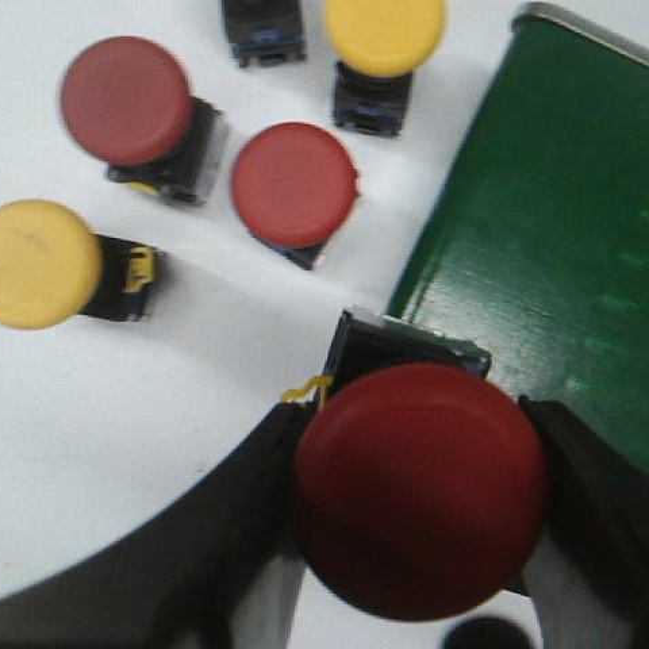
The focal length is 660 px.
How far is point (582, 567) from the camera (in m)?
0.090
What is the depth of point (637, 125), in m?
0.218
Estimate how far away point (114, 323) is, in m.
0.268
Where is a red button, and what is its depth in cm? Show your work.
Location: (125, 93)
Edge pixels: (64, 117), (187, 84)
Apparent size = √((187 − 64)² + (117 − 84)²) = 127 px
True size ≈ 3.7 cm
Depth = focal length × true size / apparent size = 660 × 3.7 / 127 = 19.2 cm
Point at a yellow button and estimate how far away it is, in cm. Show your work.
Location: (41, 256)
Edge pixels: (41, 200), (41, 327)
Apparent size = 327 − 200 = 127 px
True size ≈ 3.7 cm
Depth = focal length × true size / apparent size = 660 × 3.7 / 127 = 19.2 cm
